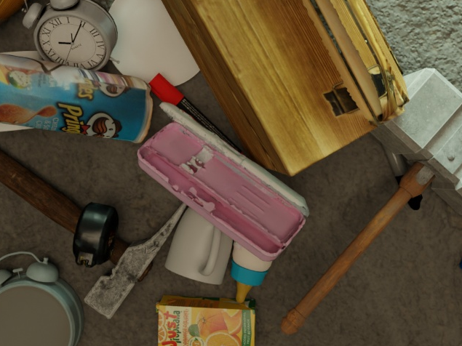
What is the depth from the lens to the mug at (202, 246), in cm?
77.6
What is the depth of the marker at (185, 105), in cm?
80.5
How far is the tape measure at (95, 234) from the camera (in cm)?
76.9
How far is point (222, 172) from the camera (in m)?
0.690
